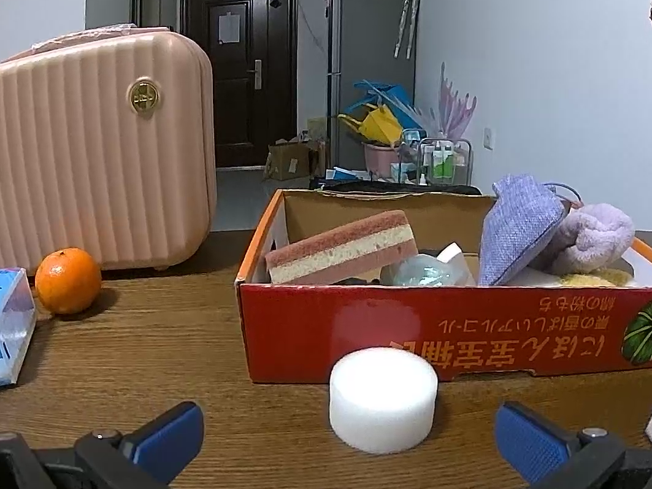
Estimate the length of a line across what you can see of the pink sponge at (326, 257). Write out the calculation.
True span: about 9.7 cm
Edges: (270, 277), (411, 229)
Span in pixels = sqrt((411 - 270)^2 + (277 - 229)^2) = 149 px
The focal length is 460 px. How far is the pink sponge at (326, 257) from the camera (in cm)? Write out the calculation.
Depth = focal length * true span / span in pixels = 460 * 9.7 / 149 = 29.9 cm
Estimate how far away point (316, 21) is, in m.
3.934
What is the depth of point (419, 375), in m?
0.245
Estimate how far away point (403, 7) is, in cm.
250.4
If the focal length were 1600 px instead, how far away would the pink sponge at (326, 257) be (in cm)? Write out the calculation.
Depth = focal length * true span / span in pixels = 1600 * 9.7 / 149 = 104.2 cm
